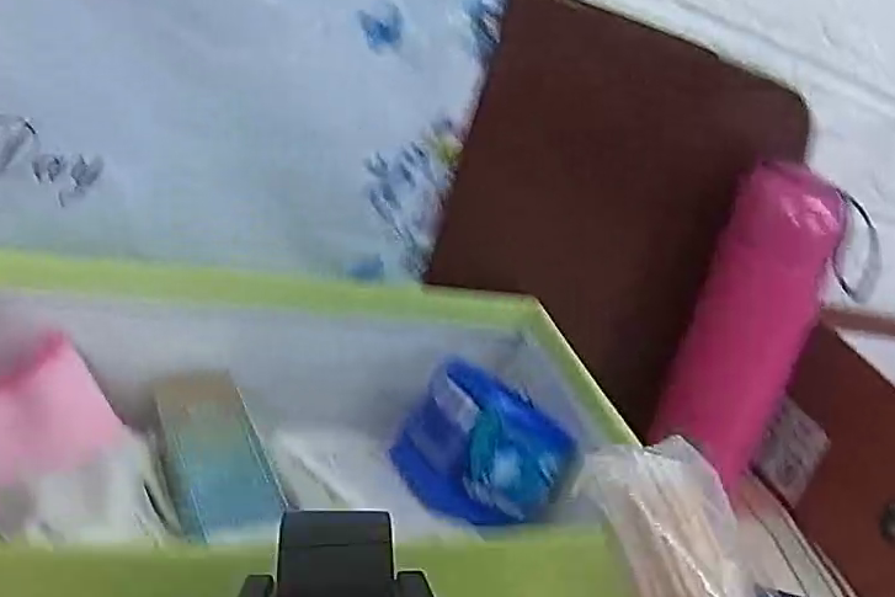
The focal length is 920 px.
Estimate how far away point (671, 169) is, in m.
0.44
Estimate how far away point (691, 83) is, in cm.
41.7
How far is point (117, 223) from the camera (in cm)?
38.5
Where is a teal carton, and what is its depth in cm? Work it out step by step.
Location: (214, 463)
Edge pixels: (165, 474), (262, 443)
Size in pixels = √((262 - 165)² + (474 - 443)²) = 102 px
Real size ≈ 4.4 cm
Distance = focal length × real size / size in pixels = 920 × 4.4 / 102 = 39.7 cm
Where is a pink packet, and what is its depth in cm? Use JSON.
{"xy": [36, 420], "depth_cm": 37.8}
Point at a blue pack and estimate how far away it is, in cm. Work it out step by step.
Location: (479, 451)
Edge pixels: (411, 411), (555, 502)
Size in pixels = √((555 - 411)² + (502 - 411)²) = 170 px
Real size ≈ 7.9 cm
Distance = focal length × real size / size in pixels = 920 × 7.9 / 170 = 42.8 cm
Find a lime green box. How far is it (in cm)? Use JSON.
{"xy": [128, 586], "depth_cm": 26.6}
